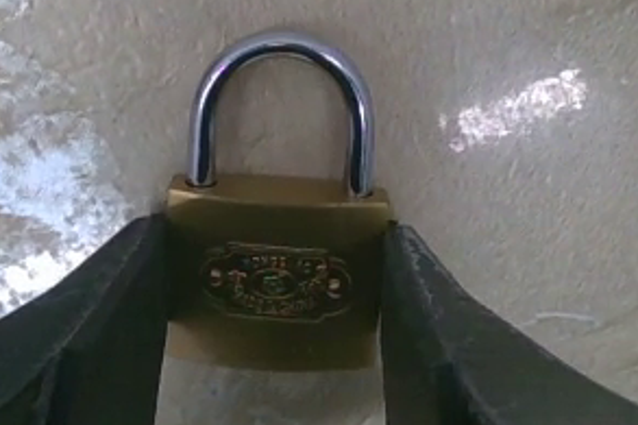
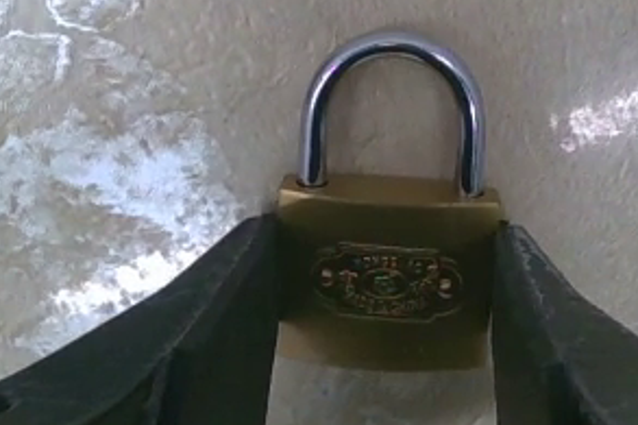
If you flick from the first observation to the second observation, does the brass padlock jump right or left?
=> right
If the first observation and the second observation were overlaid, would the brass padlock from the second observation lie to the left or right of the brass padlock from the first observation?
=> right
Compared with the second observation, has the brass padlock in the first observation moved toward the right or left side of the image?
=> left
